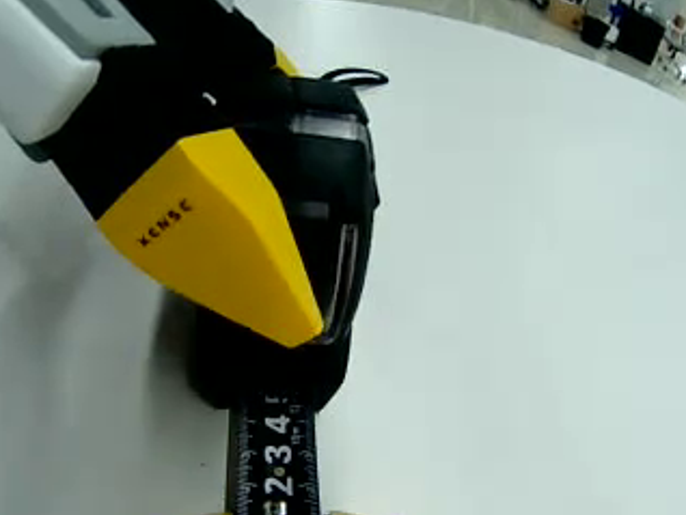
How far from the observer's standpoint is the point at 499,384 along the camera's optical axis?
16.6cm

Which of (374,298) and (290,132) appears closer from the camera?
(290,132)

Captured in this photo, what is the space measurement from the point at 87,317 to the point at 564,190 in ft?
0.89

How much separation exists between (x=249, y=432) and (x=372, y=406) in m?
0.05

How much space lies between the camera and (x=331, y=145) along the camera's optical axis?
10.9 centimetres

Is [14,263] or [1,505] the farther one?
[14,263]

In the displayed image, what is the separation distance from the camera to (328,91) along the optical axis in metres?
0.12

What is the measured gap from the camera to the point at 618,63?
338.8 centimetres

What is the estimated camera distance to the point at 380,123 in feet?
0.90

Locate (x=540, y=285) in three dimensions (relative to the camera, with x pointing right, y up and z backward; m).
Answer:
(0.095, -0.011, -0.206)

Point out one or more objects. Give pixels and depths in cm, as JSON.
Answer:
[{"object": "tape measure", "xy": [277, 470], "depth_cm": 11.1}]

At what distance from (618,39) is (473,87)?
4752 mm

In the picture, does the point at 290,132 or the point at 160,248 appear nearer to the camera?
the point at 160,248

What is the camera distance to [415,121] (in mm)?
285

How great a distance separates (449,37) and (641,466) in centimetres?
41.2

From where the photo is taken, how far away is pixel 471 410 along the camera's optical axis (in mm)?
157

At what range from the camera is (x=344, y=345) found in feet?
0.43

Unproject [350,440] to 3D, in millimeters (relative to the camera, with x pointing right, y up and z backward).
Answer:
(4, -60, -142)
